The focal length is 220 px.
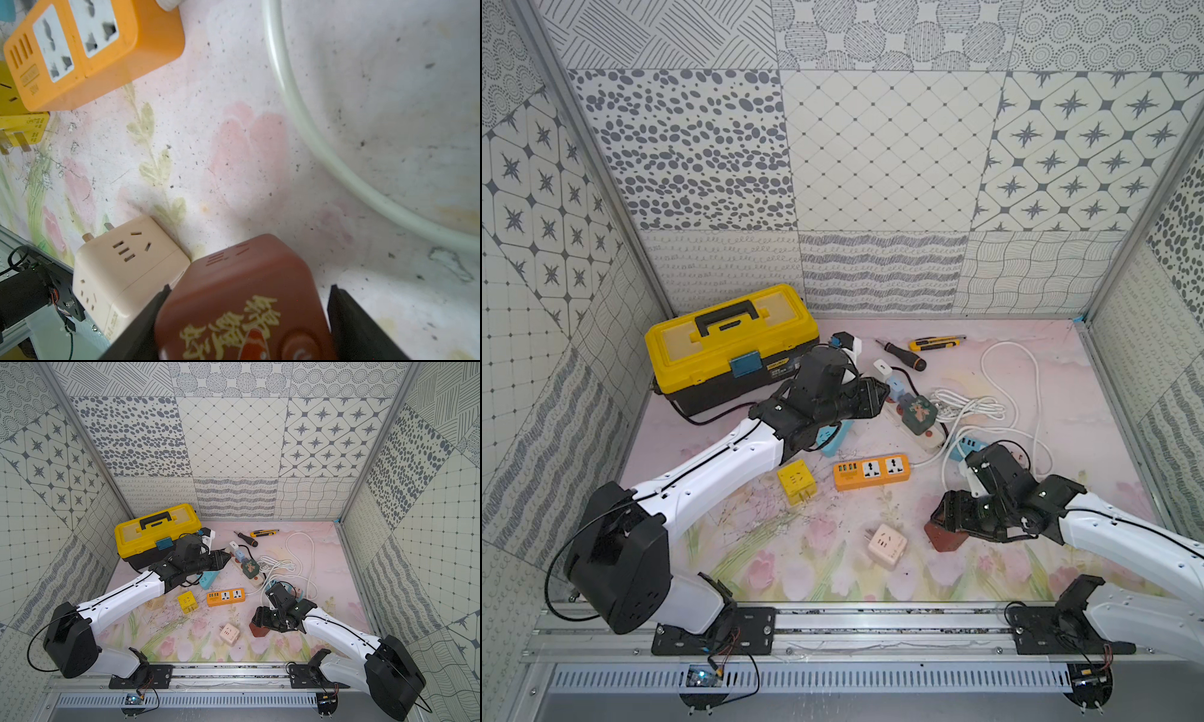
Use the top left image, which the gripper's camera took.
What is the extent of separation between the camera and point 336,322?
78 mm

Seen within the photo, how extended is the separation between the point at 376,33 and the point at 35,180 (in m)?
0.408

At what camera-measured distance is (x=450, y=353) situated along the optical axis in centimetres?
10.0

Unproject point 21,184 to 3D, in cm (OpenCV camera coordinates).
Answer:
(-32.9, 0.6, 34.6)

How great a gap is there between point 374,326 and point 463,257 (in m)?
0.061

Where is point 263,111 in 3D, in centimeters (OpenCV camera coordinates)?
(1.3, -3.4, 11.6)

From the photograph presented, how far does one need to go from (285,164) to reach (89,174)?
209mm

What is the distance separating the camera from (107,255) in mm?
152

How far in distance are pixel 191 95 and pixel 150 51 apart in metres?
0.030

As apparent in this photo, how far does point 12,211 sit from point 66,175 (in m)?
0.272

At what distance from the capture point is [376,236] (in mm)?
104

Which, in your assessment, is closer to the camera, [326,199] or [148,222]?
[326,199]

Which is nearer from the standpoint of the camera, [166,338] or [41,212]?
[166,338]

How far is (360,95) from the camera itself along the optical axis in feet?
0.300

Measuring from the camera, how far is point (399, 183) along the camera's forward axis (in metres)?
0.093

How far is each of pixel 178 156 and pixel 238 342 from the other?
4.66 inches

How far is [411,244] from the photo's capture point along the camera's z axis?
9.7cm

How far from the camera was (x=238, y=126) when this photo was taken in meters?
0.126

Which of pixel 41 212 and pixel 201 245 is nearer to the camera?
pixel 201 245

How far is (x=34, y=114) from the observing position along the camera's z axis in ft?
0.746

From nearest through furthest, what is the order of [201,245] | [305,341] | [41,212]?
[305,341] → [201,245] → [41,212]

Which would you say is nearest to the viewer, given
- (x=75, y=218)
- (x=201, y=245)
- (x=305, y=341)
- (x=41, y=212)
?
(x=305, y=341)

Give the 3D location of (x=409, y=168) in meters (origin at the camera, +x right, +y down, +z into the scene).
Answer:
(0.072, -0.004, 0.089)
